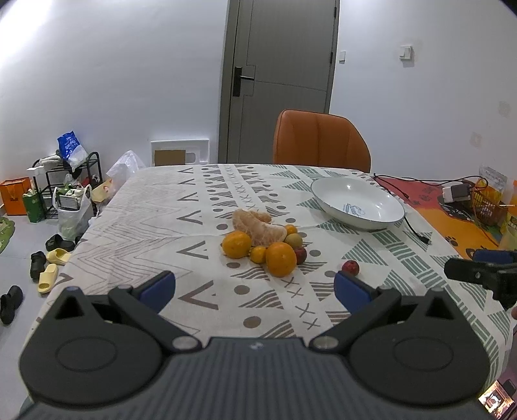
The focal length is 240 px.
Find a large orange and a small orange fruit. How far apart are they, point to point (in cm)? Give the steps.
Large orange: pixel (280, 257), depth ≈ 29.3 cm
Small orange fruit: pixel (236, 244), depth ≈ 31.6 cm
Gap across the image ≈ 5.9 cm
Depth gap = 31.6 - 29.3 = 2.3 cm
Distance = sqrt(gap across the image^2 + depth gap^2) = sqrt(5.9^2 + 2.3^2) = 6.3 cm
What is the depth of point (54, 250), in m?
1.17
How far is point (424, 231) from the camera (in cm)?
42.5
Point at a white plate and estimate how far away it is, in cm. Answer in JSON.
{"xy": [363, 206], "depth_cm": 50.1}
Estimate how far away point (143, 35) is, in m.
1.25
